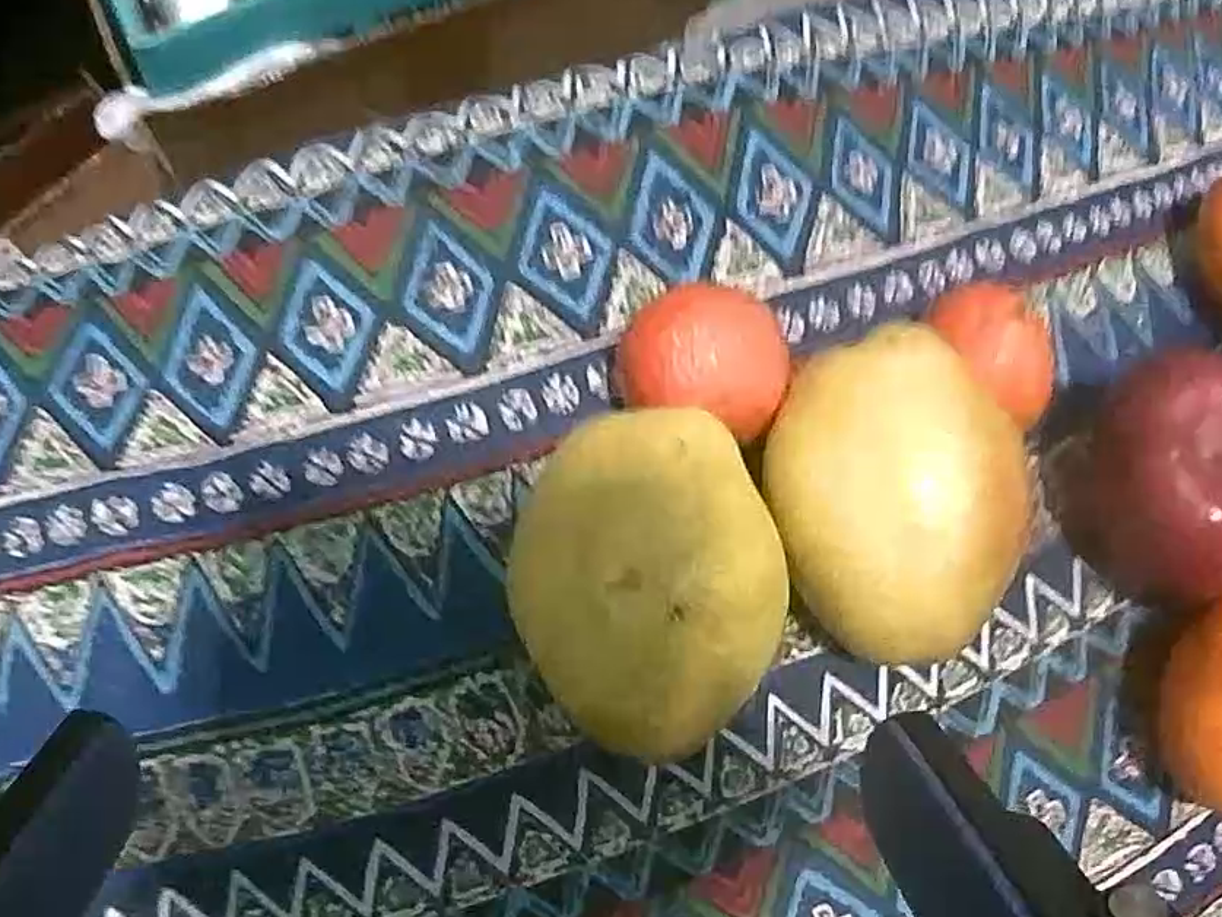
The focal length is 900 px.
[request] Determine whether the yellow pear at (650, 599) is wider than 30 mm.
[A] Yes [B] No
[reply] A
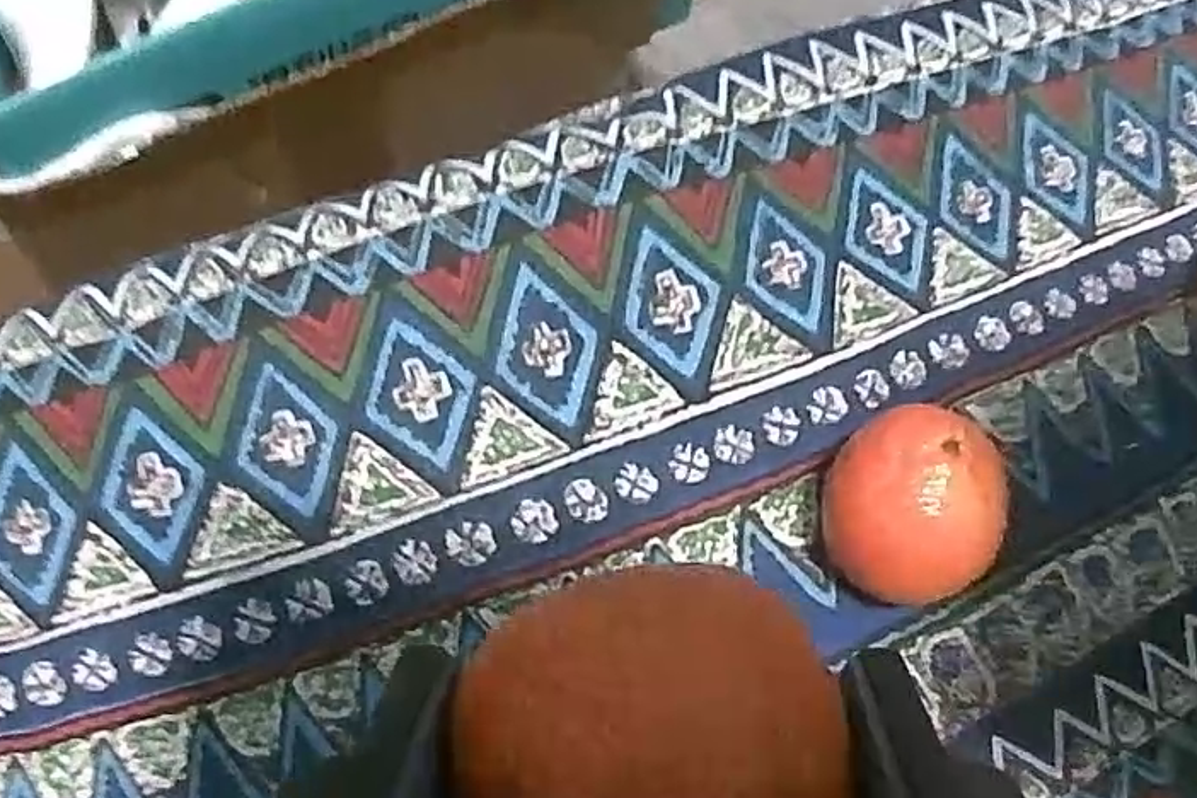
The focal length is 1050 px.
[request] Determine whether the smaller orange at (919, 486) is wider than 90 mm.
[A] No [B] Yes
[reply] A
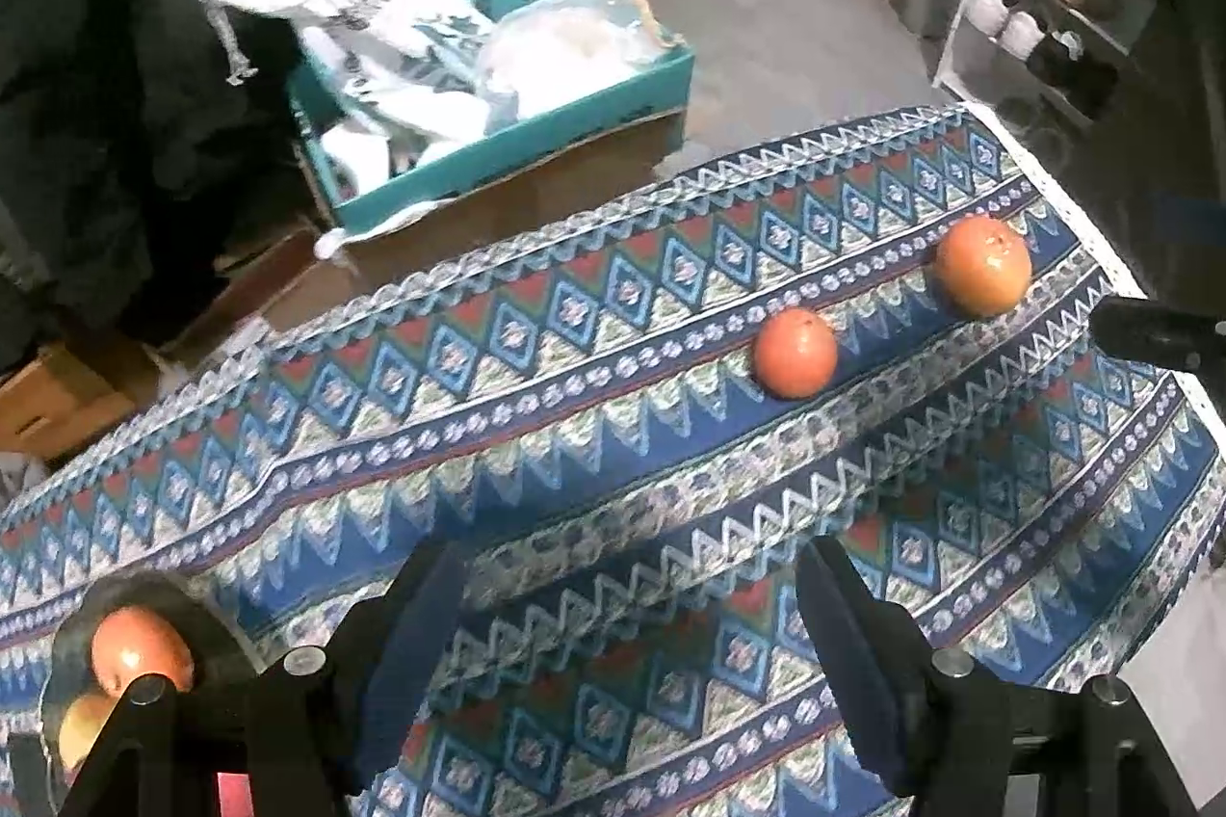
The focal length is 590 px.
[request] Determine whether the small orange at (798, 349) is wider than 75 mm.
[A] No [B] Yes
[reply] A
